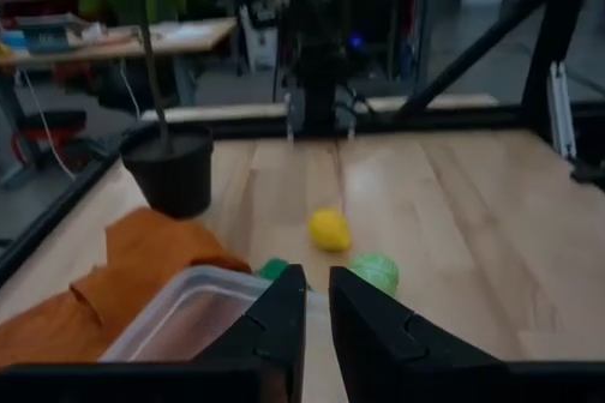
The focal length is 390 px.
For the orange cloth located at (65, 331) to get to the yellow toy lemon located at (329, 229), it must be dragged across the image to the right.
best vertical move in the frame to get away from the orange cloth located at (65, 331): up
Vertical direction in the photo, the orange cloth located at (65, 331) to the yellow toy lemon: up.
